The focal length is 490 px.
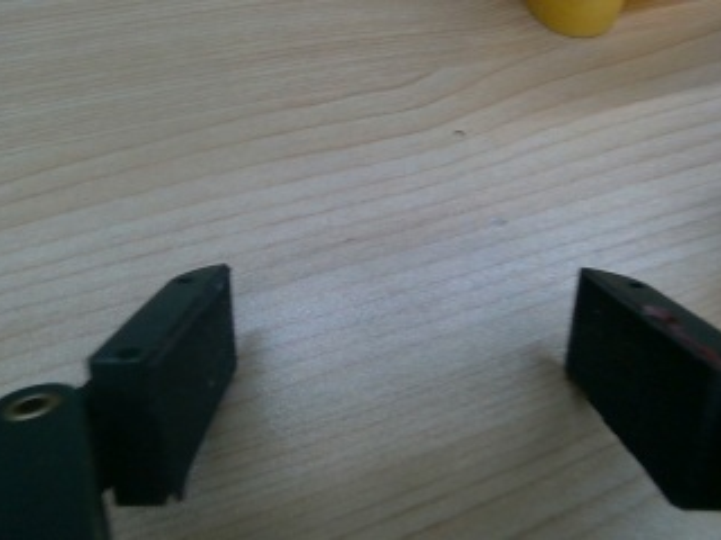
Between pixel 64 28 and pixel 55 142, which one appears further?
pixel 64 28

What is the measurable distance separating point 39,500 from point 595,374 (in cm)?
8.1

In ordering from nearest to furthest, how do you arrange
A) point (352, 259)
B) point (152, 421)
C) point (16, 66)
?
point (152, 421) < point (352, 259) < point (16, 66)

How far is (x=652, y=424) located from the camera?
0.072 meters

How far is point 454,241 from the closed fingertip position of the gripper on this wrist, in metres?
0.021

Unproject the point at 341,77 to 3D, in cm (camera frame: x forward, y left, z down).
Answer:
(14.7, 0.6, -5.8)

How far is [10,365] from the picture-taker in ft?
0.335

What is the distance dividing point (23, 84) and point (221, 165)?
7.0 cm

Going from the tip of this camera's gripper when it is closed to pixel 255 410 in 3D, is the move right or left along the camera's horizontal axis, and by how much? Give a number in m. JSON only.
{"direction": "left", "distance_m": 0.030}

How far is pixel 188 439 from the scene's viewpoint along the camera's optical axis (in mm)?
71

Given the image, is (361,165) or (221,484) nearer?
(221,484)

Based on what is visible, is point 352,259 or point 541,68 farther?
point 541,68

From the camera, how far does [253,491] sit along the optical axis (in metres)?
0.092

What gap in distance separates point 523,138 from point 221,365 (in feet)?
0.333

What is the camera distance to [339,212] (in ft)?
0.403

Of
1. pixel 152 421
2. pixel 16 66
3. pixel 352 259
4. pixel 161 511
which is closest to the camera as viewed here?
pixel 152 421

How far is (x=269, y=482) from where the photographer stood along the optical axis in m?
0.093

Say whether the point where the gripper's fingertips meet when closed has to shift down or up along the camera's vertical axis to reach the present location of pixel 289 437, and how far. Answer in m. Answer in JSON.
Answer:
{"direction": "down", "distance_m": 0.026}

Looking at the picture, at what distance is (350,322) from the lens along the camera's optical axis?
10.9 cm

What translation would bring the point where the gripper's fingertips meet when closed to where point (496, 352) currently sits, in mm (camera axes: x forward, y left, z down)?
(-7, -21, 10)

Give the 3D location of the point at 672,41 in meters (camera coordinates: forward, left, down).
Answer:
(0.159, -0.102, -0.074)

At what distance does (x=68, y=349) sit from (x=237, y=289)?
38mm

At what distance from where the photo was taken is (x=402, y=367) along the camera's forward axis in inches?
4.10

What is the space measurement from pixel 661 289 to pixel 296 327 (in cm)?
8.5

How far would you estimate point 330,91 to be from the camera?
0.471ft

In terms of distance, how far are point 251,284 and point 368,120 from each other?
0.194 feet

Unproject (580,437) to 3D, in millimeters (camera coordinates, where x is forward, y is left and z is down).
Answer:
(98, -44, 34)
